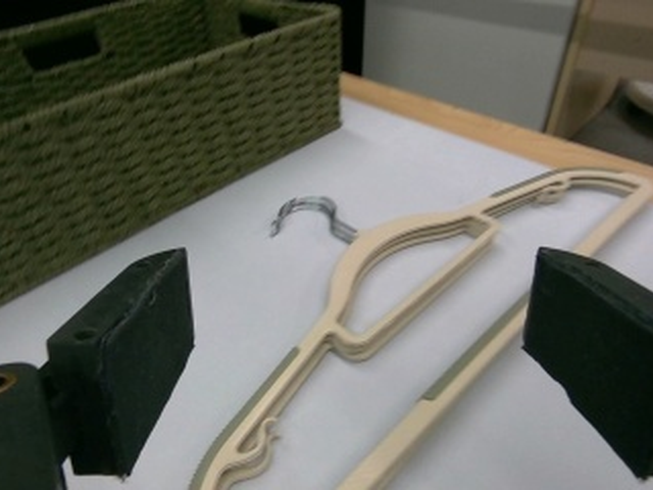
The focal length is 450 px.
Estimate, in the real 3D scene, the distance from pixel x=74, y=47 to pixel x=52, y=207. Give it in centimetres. 30.6
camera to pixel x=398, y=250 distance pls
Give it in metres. 0.341
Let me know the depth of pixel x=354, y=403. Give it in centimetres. 24.9
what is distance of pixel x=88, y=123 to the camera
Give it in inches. 12.2
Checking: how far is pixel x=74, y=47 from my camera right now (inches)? 20.5
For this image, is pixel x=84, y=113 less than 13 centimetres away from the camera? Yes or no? no
